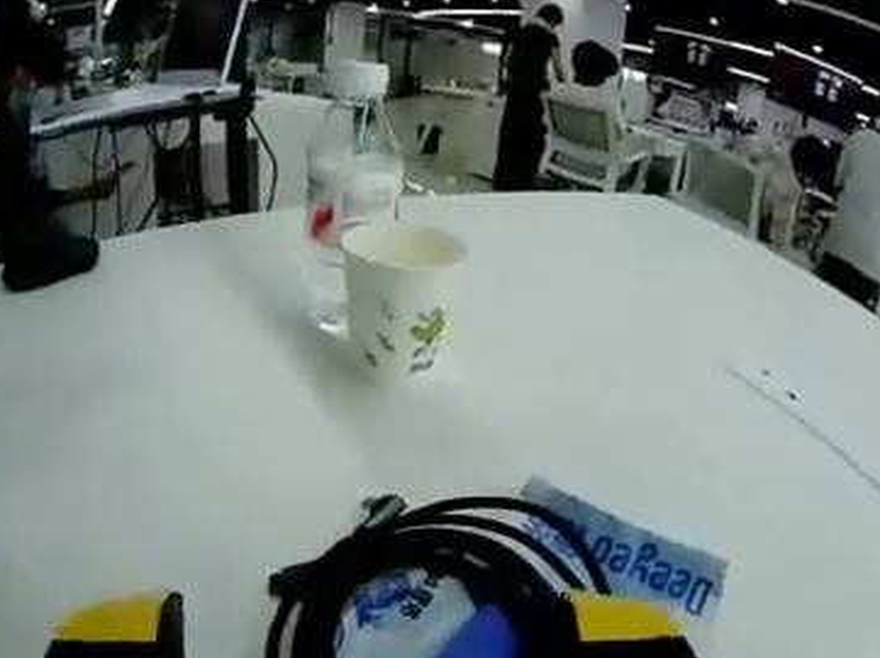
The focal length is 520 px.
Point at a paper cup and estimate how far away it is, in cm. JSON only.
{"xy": [413, 291], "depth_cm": 25.8}
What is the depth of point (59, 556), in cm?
18.3
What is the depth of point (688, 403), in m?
0.308
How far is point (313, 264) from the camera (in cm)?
32.7
